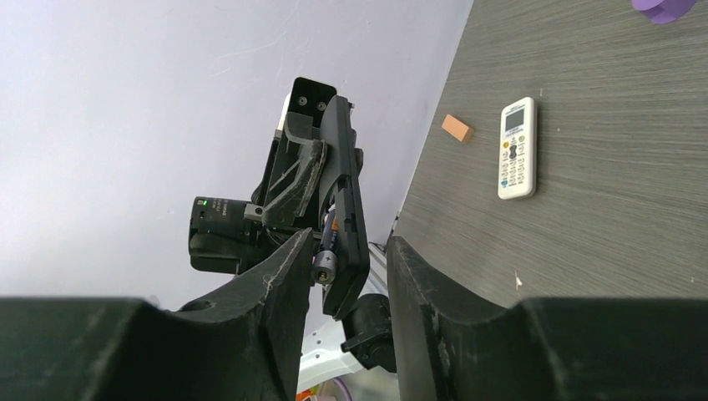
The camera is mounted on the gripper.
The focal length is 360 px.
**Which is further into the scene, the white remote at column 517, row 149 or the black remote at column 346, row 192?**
The white remote.

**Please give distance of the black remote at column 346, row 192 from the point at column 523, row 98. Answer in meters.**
0.431 m.

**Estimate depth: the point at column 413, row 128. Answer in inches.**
30.3 in.

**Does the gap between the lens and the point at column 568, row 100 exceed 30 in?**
No.

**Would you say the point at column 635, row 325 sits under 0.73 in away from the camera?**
No.

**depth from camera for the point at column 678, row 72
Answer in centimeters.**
32.8 cm.

